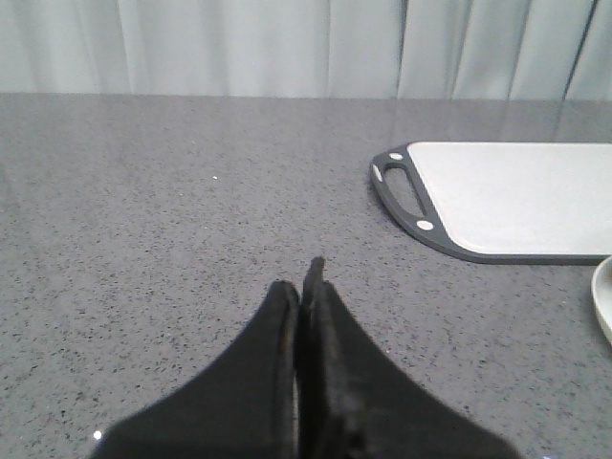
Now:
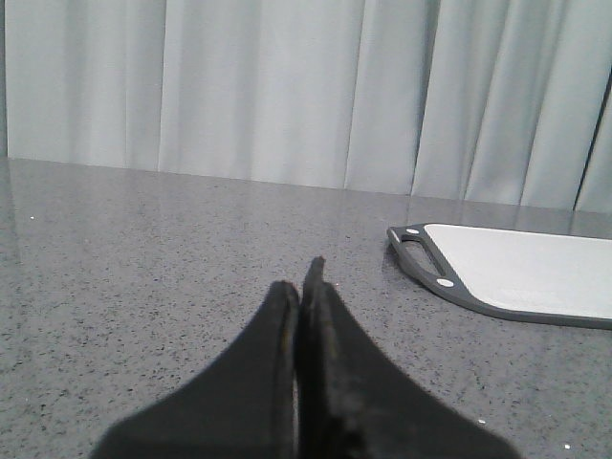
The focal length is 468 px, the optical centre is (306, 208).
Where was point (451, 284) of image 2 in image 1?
[431, 226]
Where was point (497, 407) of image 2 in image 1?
[465, 370]
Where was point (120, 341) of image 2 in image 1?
[122, 331]
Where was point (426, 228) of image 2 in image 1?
[410, 149]
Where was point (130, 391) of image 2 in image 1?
[138, 388]
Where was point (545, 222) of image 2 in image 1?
[532, 123]
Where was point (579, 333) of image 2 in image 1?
[548, 271]
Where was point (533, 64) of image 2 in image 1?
out of view
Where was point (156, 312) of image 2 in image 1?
[151, 292]
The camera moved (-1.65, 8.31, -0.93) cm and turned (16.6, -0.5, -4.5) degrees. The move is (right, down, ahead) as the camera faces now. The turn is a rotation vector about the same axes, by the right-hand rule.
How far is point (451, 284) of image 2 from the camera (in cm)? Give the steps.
Match in image 1: (431, 226)
Lens distortion: small
Corrected for the turn = (431, 226) rotated by (-16.6, 0.5, 4.5) degrees = (435, 378)
Shift in y = 378 - 284 = 94 px
Pixels from centre = 378 - 208 = 170 px
Depth = (focal length * move down - pixels from centre * move ahead) / shift = (468 * 8.31 - 170 * (-0.93)) / 94 = (3889.08 - (-158.1)) / 94 = 4047.18 / 94 = 43.1 cm
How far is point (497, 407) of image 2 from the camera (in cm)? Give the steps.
Match in image 1: (465, 370)
Lens distortion: small
Corrected for the turn = (465, 370) rotated by (-16.6, 0.5, 4.5) degrees = (475, 560)
Shift in y = 560 - 407 = 153 px
Pixels from centre = 560 - 208 = 352 px
Depth = (focal length * move down - pixels from centre * move ahead) / shift = (468 * 8.31 - 352 * (-0.93)) / 153 = (3889.08 - (-327.36)) / 153 = 4216.44 / 153 = 27.6 cm
